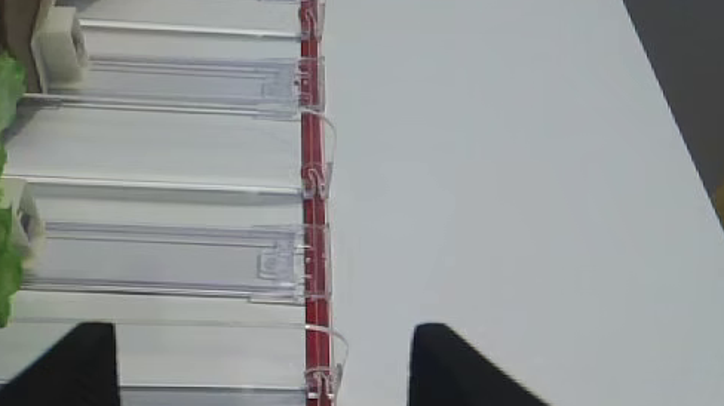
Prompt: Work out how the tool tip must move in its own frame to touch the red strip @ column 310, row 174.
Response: 2.3 cm right, 5.0 cm down, 24.3 cm forward

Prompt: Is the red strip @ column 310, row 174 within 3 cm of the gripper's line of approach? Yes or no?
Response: no

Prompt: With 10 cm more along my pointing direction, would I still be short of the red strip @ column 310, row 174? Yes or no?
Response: yes

